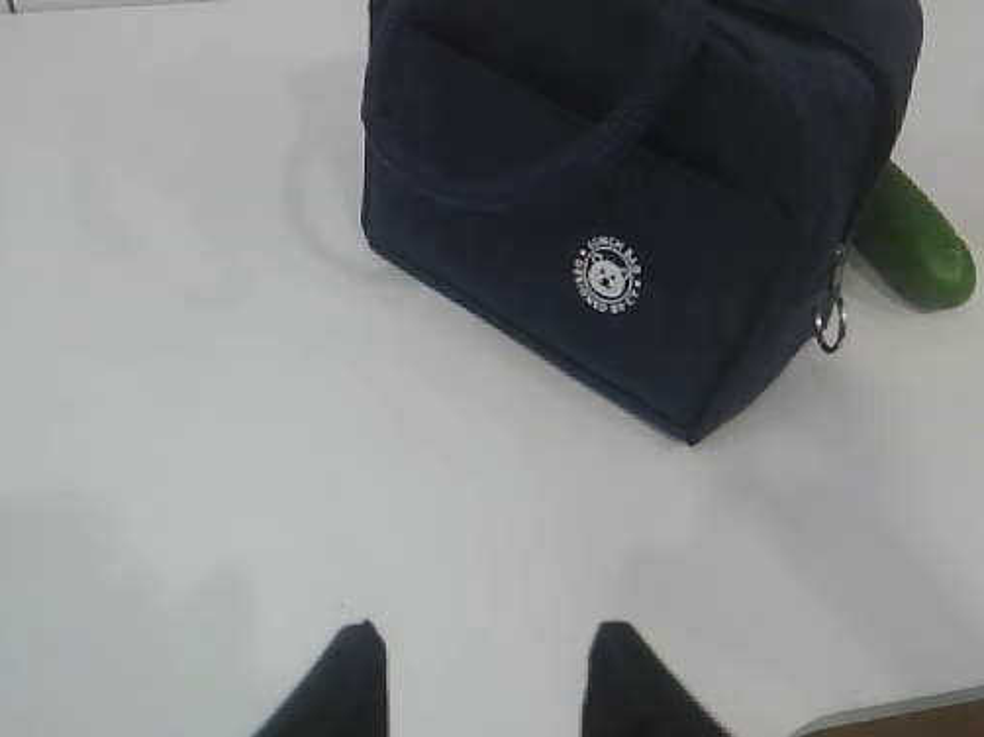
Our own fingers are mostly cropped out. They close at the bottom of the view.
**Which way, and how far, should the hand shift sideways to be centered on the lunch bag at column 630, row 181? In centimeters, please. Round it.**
Around 6 centimeters right.

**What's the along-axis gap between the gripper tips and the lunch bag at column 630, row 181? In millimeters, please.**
Still 286 millimeters.

